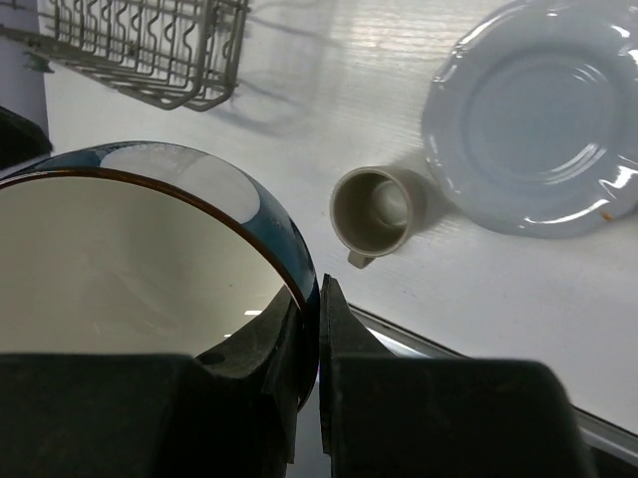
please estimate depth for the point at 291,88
35.9 cm.

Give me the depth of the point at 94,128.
54.5 cm.

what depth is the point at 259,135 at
39.1 cm.

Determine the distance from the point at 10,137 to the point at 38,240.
7.1 cm.

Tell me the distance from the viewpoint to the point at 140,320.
16.4 cm.

